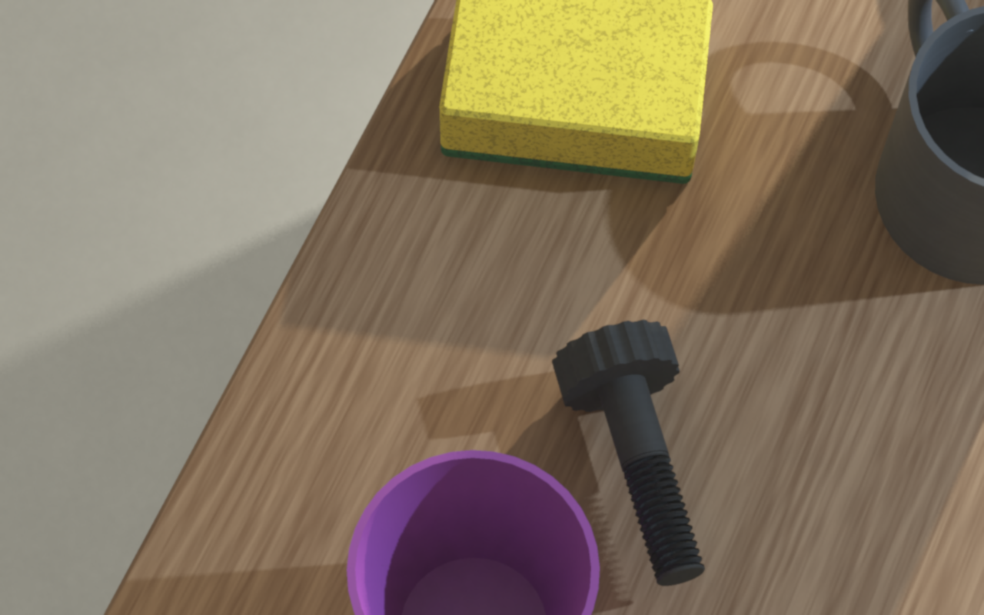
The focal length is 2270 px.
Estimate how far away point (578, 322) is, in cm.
93.2
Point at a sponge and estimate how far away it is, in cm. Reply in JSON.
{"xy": [577, 84], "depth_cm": 93.2}
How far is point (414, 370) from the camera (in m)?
0.92
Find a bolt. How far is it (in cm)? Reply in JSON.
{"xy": [623, 394], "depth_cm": 88.3}
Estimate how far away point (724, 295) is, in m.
0.94
